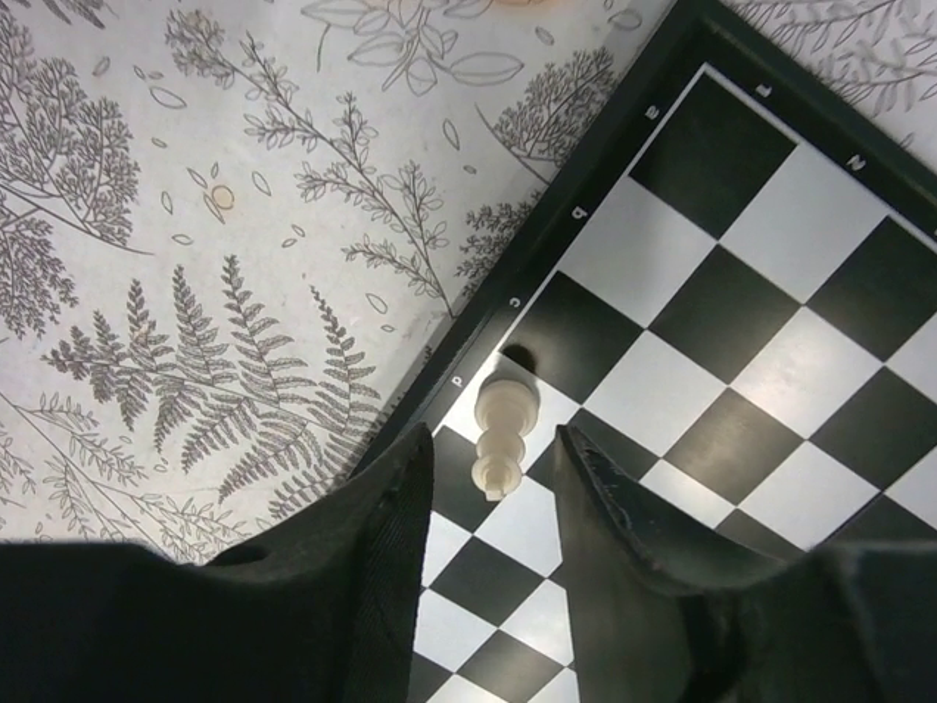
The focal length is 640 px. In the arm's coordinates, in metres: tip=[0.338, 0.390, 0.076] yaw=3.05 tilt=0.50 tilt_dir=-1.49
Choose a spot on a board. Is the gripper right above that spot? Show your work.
Board: at (763, 308)
Spot straight below the gripper: (511, 356)
Offset right in the image ≈ 0.073 m
Offset up in the image ≈ 0.017 m
Image right, in the arm's axes = (cos(yaw), sin(yaw)) = (cos(3.05), sin(3.05)) = (-0.996, 0.091)
Image up, in the arm's axes = (-sin(yaw), cos(yaw)) = (-0.091, -0.996)
Move = offset right · image right + offset up · image up = 0.073 · (-0.996, 0.091) + 0.017 · (-0.091, -0.996) = (-0.074, -0.010) m
Target = tip + move = (0.338, 0.390) + (-0.074, -0.010) = (0.264, 0.380) m
Distance to move = √((-0.074)² + (-0.010)²) = 0.075 m
Lined up (within 0.02 m)? 0.075 ≥ 0.02, so no
